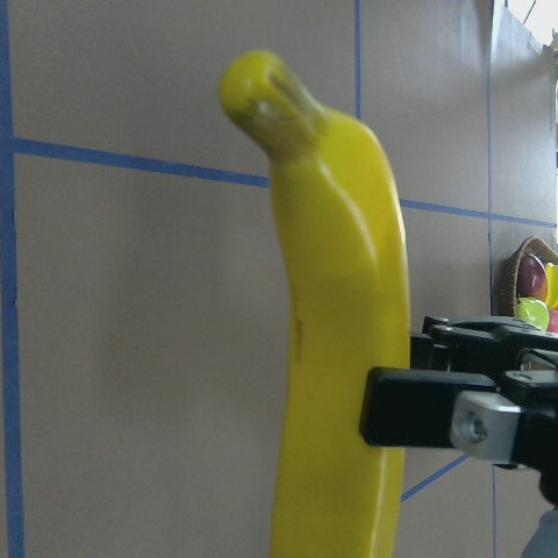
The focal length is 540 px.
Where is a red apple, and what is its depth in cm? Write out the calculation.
Location: (533, 276)
Opposite edges: (532, 255), (532, 295)
Size in the image = 295 - 255 = 40 px
Real size ≈ 7.5 cm
Depth = focal length * real size / size in the image = 540 * 7.5 / 40 = 101.2 cm
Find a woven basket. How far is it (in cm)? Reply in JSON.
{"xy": [535, 247], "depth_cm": 103.1}
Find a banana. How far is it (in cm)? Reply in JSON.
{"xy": [334, 194], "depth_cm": 13.6}
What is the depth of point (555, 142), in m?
1.223
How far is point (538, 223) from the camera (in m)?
1.139
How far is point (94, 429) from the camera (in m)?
0.390
